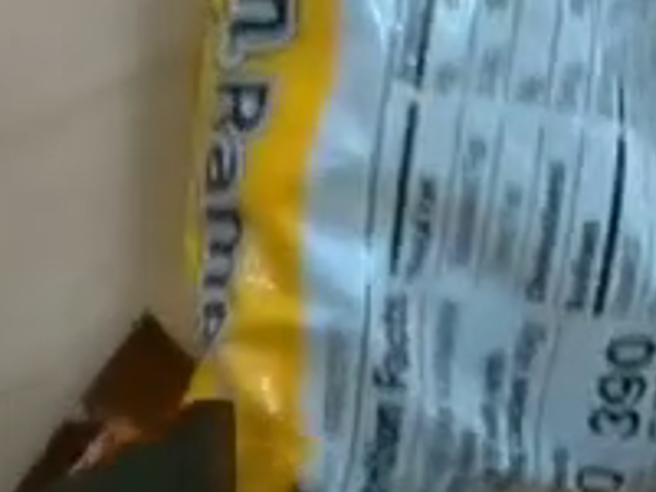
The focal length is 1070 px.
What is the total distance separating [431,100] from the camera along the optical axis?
105 millimetres

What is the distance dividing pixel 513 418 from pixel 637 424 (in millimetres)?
15

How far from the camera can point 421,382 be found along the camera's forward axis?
10.5 cm

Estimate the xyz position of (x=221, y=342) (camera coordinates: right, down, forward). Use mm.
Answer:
(-11, 10, 112)

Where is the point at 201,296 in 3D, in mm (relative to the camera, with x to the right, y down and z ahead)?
(-14, 6, 117)

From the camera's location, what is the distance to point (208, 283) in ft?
0.382

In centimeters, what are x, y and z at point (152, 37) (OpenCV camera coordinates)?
(-2.1, -2.5, 13.1)

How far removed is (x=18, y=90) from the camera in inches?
4.86

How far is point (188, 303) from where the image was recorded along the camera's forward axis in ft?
0.431

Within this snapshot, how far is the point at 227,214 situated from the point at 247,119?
10mm

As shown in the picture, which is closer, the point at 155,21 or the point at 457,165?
the point at 457,165

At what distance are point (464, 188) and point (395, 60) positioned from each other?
1.4cm

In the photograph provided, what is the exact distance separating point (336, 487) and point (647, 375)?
35 mm

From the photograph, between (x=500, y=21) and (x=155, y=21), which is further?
(x=155, y=21)

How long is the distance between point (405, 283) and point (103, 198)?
0.137ft

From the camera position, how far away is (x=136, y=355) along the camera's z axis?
0.127m

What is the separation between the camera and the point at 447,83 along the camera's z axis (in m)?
0.106

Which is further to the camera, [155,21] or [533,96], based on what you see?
[155,21]

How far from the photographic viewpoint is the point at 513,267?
0.106 m

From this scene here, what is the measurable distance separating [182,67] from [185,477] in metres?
0.062

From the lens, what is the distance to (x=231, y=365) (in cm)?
11.1
